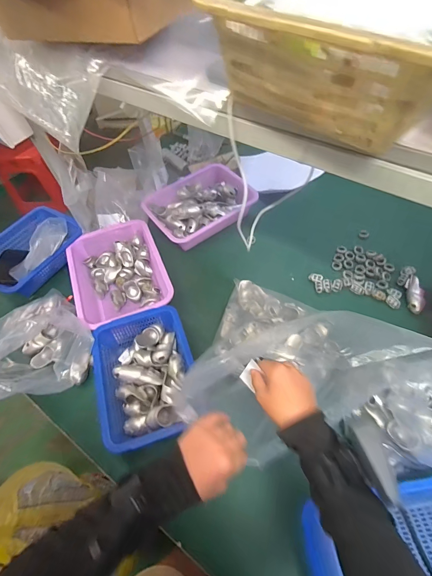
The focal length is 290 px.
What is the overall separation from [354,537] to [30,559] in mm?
312

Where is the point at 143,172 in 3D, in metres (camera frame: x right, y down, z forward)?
(-0.237, -0.376, 0.955)

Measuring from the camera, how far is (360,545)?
26.5cm

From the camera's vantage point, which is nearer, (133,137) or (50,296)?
(50,296)

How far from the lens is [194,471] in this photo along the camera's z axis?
30.3cm

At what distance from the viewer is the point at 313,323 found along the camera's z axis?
2.060 ft

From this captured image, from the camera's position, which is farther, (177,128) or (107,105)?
(177,128)

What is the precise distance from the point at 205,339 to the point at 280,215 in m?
0.429

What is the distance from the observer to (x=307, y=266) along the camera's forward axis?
2.649 ft

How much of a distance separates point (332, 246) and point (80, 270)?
2.278ft

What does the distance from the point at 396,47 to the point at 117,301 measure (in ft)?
2.307

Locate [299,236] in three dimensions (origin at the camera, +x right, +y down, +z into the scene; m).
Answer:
(0.245, -0.150, 0.860)

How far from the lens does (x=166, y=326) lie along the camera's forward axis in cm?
67.9

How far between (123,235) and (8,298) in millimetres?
343

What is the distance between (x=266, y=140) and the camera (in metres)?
0.389

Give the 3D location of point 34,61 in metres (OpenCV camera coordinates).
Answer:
(-0.317, -0.397, 0.514)

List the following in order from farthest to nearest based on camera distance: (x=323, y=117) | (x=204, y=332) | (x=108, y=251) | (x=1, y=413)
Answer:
(x=1, y=413), (x=108, y=251), (x=204, y=332), (x=323, y=117)

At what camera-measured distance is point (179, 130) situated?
1.119m

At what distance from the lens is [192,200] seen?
0.916 m

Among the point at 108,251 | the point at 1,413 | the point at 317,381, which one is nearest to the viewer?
the point at 317,381

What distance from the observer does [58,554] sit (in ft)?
0.925

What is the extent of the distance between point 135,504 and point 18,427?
1.346m

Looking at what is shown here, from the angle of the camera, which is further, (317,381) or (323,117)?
(317,381)
